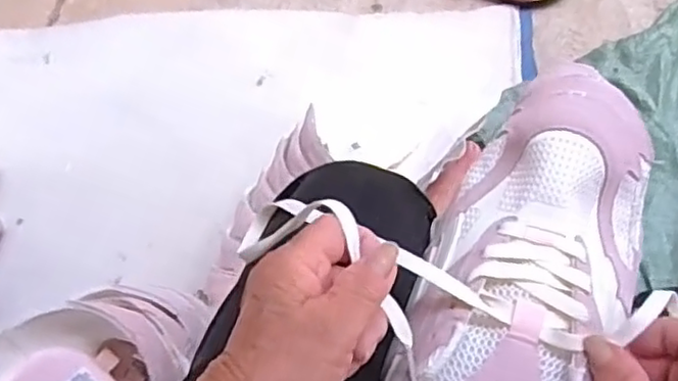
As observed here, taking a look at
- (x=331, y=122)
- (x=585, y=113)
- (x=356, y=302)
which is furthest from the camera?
(x=331, y=122)

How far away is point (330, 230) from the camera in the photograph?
321mm

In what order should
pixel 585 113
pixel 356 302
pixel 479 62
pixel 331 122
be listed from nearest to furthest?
pixel 356 302, pixel 585 113, pixel 331 122, pixel 479 62

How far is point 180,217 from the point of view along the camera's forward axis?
86.5 cm

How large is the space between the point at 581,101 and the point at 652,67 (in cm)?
53.0

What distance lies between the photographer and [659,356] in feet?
1.064

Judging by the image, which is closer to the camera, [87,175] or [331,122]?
[331,122]

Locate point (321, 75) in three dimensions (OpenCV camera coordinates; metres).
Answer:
(-0.022, -0.157, 0.905)

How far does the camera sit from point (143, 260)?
0.857 m

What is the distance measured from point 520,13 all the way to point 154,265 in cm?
58.6

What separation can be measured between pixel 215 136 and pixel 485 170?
1.796ft

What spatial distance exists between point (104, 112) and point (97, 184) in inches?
3.82

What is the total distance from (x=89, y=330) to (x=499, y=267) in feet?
1.167

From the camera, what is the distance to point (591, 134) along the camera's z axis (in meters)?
0.362

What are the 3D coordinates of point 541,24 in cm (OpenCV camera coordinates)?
(28.2, -23.1, 89.3)

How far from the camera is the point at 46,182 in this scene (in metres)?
0.885

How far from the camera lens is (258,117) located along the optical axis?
2.937 feet

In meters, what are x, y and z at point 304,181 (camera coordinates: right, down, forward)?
(-0.020, -0.006, 0.416)

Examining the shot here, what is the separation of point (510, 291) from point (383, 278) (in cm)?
7.5

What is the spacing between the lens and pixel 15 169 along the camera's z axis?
892 mm

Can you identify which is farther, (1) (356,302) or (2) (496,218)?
(2) (496,218)

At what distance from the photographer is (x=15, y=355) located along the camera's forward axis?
53.7cm

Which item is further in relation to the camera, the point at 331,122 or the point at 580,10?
the point at 580,10
